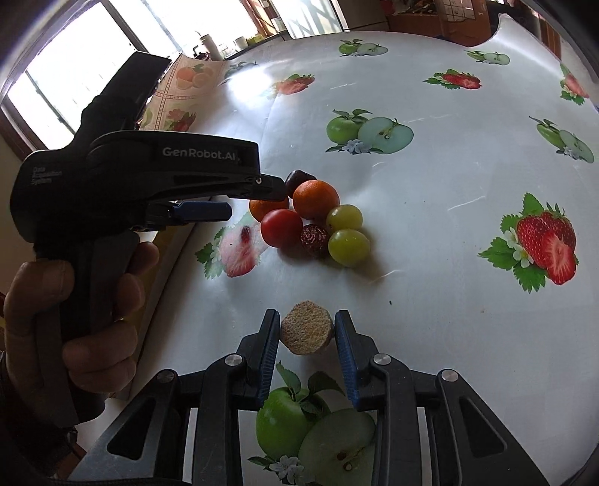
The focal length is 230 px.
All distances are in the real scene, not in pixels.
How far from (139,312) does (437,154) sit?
0.328 m

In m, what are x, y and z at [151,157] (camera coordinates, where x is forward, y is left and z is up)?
(0.071, 0.062, 0.040)

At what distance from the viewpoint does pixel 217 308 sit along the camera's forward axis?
0.184m

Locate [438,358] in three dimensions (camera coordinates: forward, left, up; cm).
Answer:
(10.2, -7.3, -5.5)

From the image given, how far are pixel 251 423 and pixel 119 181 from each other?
6.11 inches

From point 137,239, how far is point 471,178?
23.5 cm

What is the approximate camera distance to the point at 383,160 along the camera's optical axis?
0.192 metres

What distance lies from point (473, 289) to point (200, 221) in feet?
0.708

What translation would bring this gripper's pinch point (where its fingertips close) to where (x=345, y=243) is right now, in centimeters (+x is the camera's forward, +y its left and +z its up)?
(1.3, -2.4, 4.5)

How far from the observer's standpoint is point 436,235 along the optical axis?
138 millimetres

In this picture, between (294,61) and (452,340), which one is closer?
(452,340)

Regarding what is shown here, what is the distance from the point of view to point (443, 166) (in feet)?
0.528

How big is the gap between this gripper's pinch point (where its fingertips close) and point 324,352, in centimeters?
2.4

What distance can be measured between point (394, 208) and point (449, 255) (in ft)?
0.189

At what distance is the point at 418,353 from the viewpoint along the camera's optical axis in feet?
0.357

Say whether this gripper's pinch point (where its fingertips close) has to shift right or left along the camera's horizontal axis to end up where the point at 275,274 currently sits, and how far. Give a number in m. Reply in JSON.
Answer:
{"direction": "left", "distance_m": 0.025}

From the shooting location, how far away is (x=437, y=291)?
12.1 centimetres

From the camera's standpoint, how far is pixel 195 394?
0.205ft

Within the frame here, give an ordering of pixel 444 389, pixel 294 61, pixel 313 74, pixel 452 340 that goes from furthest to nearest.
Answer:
pixel 294 61
pixel 313 74
pixel 452 340
pixel 444 389

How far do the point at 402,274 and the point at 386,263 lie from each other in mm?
14

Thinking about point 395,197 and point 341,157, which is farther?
point 341,157

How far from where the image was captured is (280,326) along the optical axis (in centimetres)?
12.0

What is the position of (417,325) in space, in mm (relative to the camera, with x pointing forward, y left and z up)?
(117, -64, -39)

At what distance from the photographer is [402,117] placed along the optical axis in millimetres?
203

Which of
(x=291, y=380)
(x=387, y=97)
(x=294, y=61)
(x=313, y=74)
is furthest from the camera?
(x=294, y=61)

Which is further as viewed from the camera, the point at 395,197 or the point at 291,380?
the point at 395,197

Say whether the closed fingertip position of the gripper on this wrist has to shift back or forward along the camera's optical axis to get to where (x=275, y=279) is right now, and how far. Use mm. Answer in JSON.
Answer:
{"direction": "forward", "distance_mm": 46}
